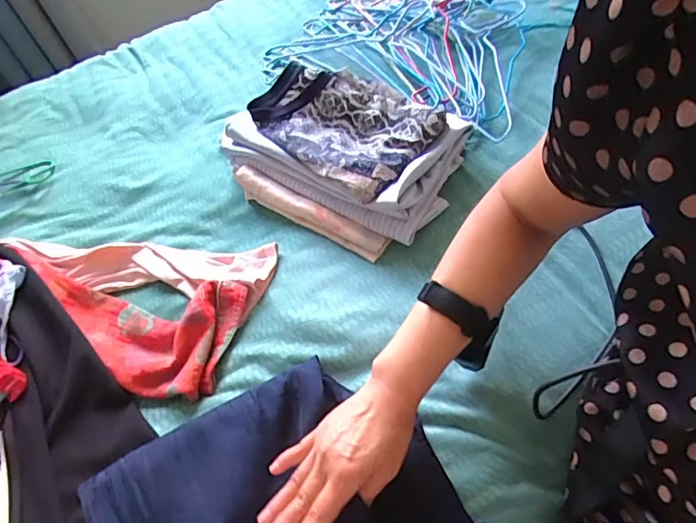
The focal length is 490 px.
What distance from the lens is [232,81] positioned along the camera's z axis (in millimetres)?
913

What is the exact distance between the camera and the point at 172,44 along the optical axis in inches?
41.98

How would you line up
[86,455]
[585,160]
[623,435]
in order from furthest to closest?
[86,455], [623,435], [585,160]

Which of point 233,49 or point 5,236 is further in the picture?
point 233,49

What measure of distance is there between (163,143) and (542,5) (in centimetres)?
71.3

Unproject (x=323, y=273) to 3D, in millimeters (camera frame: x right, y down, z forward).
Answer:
(-30, 15, 609)

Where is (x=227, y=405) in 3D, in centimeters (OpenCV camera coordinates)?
(-12.5, 14.9, 50.5)

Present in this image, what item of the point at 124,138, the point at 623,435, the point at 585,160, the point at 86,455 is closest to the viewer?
the point at 585,160

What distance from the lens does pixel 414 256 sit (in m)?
0.61

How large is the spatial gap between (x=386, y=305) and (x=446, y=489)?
207 millimetres

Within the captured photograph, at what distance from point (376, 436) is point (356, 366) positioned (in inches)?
5.12

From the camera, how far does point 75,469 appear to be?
0.51 m

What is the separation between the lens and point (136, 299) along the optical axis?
0.64 meters

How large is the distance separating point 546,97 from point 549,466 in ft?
1.69

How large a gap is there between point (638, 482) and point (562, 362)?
16.2cm

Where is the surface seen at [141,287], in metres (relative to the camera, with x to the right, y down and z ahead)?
(-0.274, 0.034, 0.647)

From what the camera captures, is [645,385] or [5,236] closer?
[645,385]

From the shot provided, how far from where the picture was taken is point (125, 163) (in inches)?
32.04

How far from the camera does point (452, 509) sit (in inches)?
16.10

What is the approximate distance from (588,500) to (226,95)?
0.81m

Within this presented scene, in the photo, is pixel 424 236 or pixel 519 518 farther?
pixel 424 236

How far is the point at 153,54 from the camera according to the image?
1.05m

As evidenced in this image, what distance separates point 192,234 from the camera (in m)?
0.69
